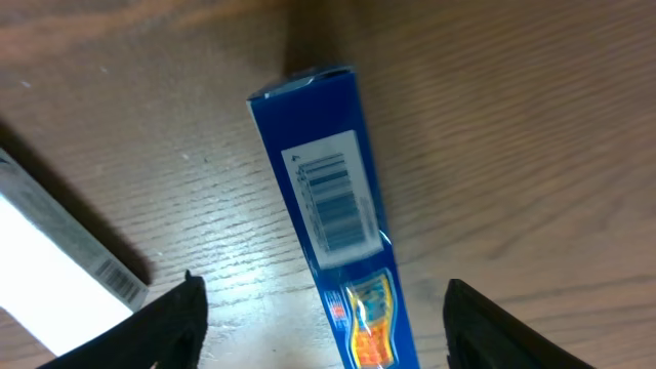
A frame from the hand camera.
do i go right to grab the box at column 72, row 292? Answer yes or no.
No.
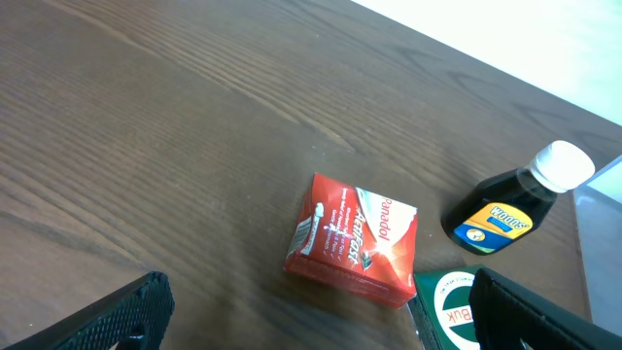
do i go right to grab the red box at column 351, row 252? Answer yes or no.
Yes.
